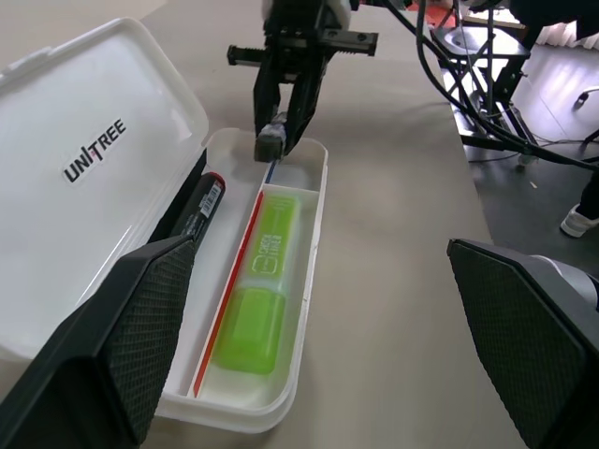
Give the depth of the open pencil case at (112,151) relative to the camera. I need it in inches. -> 7.7
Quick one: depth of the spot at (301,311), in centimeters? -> 17.1
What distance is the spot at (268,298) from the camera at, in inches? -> 6.7
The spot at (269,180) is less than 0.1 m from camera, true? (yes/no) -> no
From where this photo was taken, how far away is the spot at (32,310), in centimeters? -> 14.2
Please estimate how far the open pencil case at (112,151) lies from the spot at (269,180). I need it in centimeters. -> 9.7
